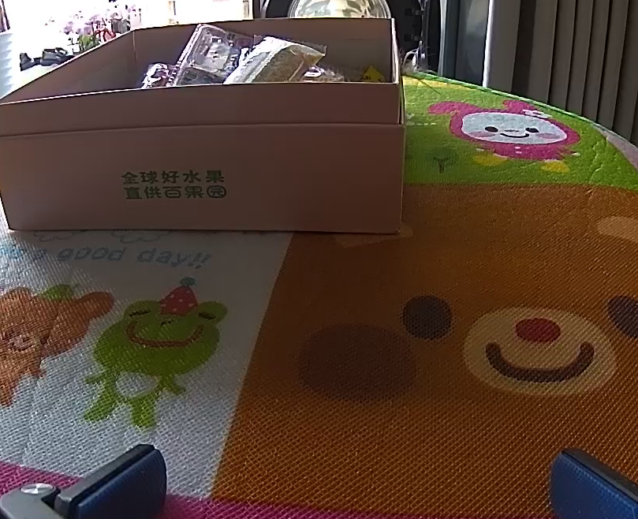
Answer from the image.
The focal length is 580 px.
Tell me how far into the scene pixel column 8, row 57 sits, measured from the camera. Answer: 2.31 metres.
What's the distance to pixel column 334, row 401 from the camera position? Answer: 0.17 metres.
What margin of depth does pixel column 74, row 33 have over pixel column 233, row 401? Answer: 2.11 metres.
